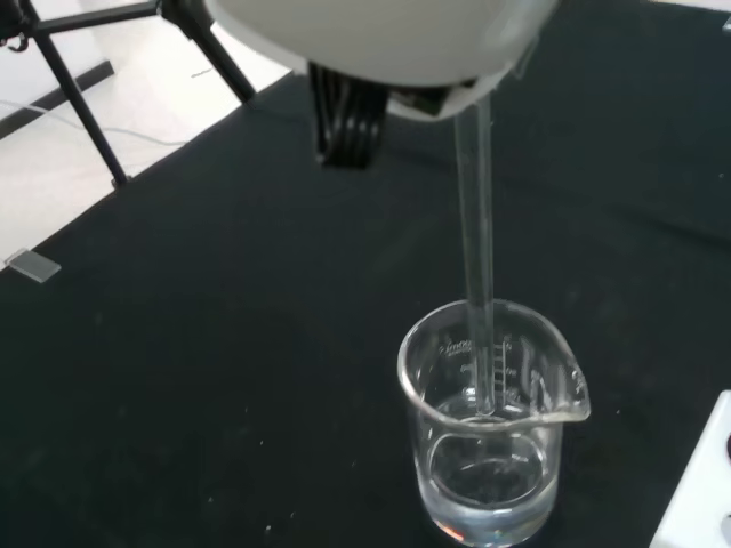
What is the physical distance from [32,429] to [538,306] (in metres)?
0.304

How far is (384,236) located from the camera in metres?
0.490

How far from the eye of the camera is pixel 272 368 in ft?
1.360

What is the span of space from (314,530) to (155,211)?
30.4 cm

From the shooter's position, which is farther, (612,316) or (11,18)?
(11,18)

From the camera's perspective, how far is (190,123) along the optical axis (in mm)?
2119

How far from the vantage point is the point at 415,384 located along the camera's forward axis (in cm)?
29.0

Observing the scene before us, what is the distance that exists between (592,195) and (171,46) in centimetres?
234.8

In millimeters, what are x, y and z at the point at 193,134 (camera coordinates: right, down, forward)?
(-517, -418, 2069)

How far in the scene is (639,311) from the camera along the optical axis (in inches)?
16.27

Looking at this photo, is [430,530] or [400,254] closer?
[430,530]

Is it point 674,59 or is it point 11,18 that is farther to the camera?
point 11,18

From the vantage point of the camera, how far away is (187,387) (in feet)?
1.349

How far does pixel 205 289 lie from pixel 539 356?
0.256m

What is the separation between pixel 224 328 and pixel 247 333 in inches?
0.68

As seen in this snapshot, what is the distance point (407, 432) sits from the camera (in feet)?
1.217

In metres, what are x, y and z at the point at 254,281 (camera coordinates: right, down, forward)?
(-0.078, 0.004, 0.473)

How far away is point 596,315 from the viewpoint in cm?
41.4

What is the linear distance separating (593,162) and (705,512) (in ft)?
1.115

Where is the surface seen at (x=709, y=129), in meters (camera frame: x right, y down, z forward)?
(0.260, -0.111, 0.538)

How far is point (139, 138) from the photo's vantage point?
209.0cm

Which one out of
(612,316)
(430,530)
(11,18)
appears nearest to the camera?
(430,530)

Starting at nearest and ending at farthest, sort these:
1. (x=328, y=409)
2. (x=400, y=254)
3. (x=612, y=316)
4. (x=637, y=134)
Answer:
(x=328, y=409) < (x=612, y=316) < (x=400, y=254) < (x=637, y=134)
